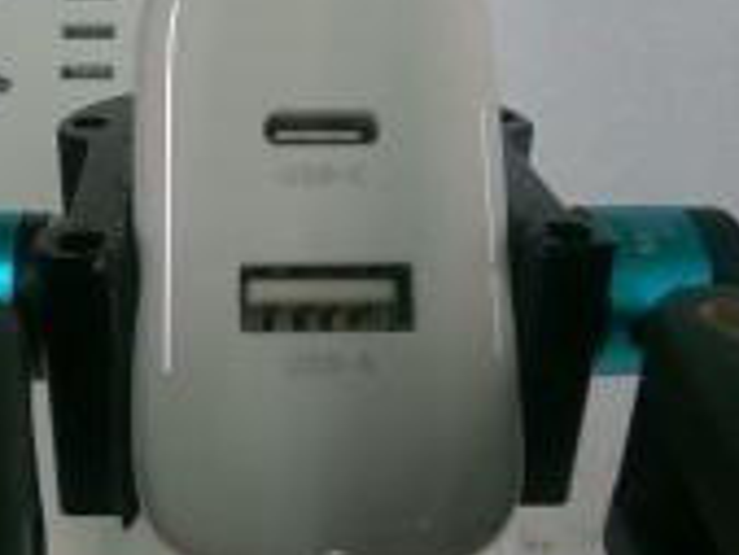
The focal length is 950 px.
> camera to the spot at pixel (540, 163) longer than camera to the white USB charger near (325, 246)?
Yes
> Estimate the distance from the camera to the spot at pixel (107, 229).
The spot at pixel (107, 229) appears at a camera distance of 83 mm.
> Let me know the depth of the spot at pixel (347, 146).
By my estimate, the spot at pixel (347, 146) is 90 mm from the camera.
